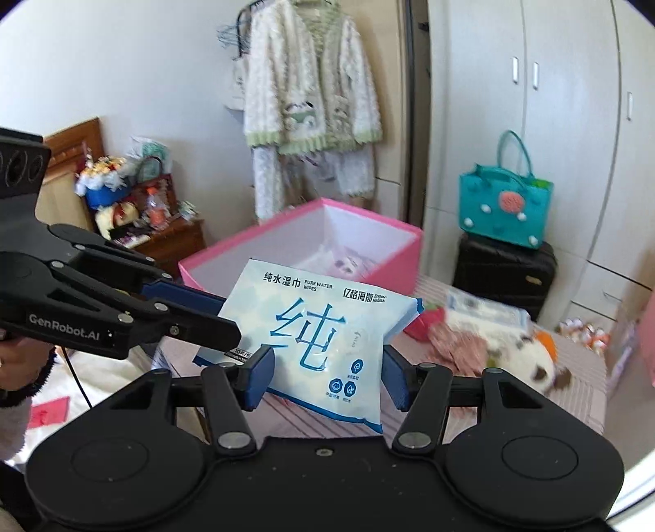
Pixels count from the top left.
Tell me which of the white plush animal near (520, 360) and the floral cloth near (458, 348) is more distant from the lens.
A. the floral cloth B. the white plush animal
A. the floral cloth
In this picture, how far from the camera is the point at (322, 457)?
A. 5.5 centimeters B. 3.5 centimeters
A. 5.5 centimeters
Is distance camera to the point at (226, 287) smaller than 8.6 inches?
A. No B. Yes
A. No
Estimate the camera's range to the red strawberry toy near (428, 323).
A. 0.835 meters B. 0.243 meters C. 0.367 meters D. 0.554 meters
C. 0.367 meters
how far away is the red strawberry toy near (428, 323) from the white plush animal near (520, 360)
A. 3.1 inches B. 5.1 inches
B. 5.1 inches
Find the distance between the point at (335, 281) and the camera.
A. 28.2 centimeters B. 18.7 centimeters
B. 18.7 centimeters
